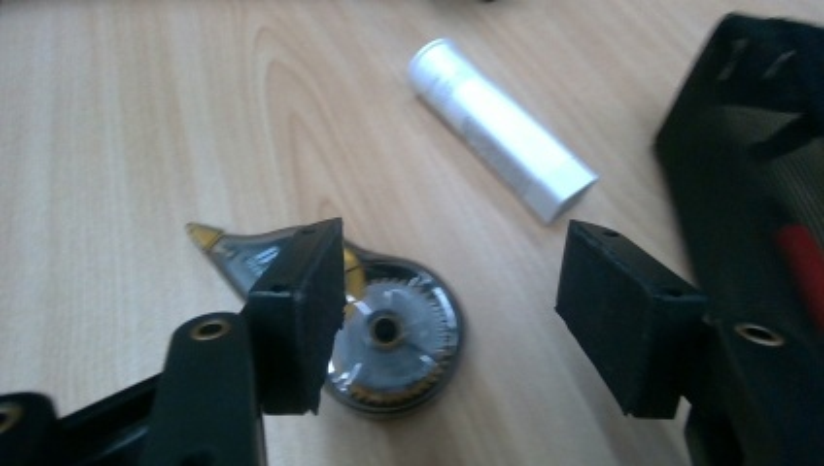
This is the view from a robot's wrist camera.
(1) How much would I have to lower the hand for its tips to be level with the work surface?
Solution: The tool tip's height over the work surface is 4.0 centimetres.
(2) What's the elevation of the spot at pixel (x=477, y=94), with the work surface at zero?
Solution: The spot at pixel (x=477, y=94) is 2.2 centimetres above the work surface.
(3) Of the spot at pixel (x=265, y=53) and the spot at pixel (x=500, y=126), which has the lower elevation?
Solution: The one that's lower is the spot at pixel (x=265, y=53).
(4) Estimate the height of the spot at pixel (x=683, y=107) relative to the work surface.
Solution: Relative to the work surface, the height of the spot at pixel (x=683, y=107) is 2.9 centimetres.
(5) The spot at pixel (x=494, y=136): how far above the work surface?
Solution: Relative to the work surface, the height of the spot at pixel (x=494, y=136) is 1.8 centimetres.
